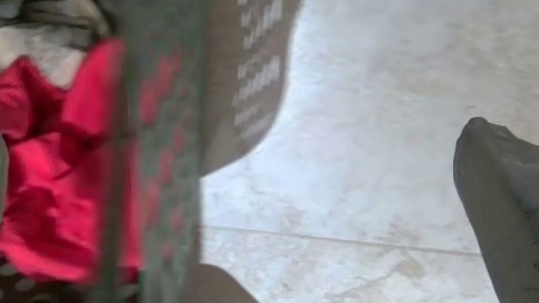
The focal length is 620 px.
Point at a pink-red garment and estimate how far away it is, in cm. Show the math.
Pixel: (52, 119)
Edge pixels: (12, 263), (23, 57)
Apparent size = sqrt((23 - 12)^2 + (263 - 57)^2) = 206 px
Actual size ≈ 12.8 cm
Distance = focal length * actual size / apparent size = 620 * 12.8 / 206 = 38.5 cm
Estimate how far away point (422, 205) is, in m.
0.500
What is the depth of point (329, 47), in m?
0.461
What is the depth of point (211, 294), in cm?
56.6
